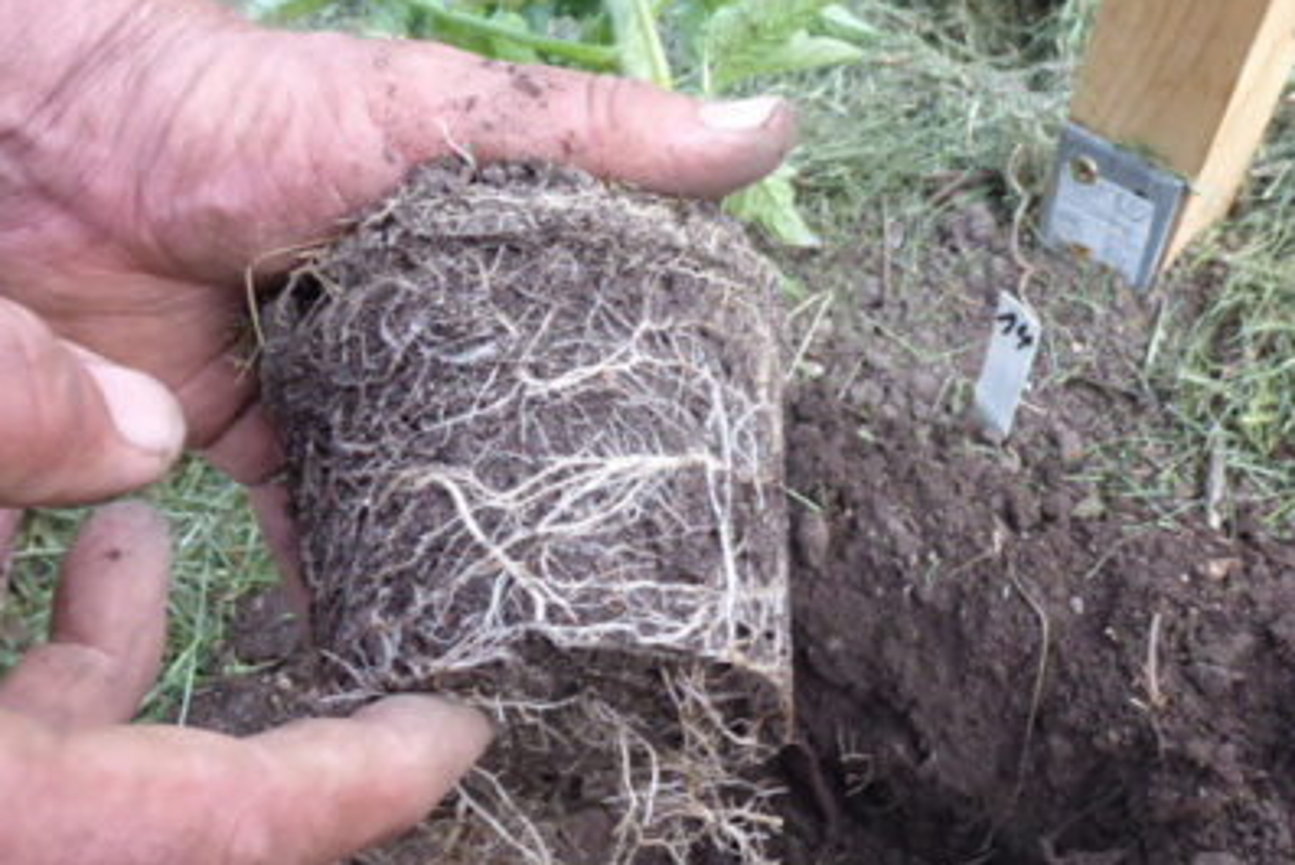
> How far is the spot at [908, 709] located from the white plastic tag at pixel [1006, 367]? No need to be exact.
approximately 140 mm
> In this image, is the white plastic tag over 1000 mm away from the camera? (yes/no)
no
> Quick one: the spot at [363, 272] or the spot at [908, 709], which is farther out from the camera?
the spot at [908, 709]
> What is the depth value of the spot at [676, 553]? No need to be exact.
approximately 505 mm
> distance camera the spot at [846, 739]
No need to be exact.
approximately 652 mm
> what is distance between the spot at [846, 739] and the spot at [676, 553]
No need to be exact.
approximately 180 mm
